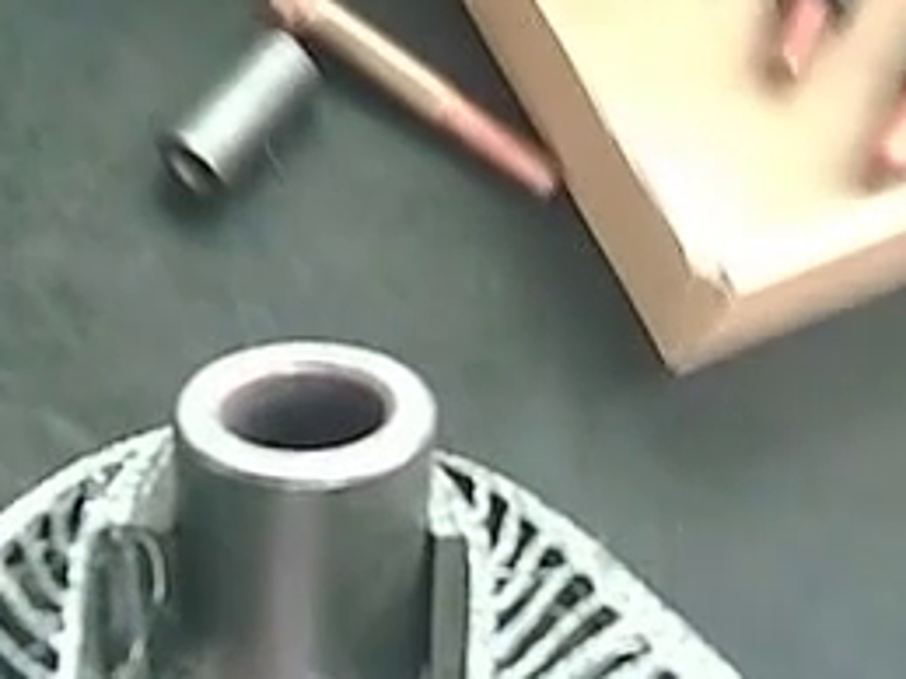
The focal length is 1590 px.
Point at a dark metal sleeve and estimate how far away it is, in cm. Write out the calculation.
Position in the image: (299, 624)
Edges: (176, 605), (428, 605)
Size in pixels = 428 - 176 = 252 px
Physical size: about 1.9 cm
Distance = focal length * physical size / size in pixels = 1590 * 1.9 / 252 = 12.0 cm
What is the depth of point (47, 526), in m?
0.12
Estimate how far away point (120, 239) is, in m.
0.33
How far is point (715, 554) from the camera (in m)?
0.30
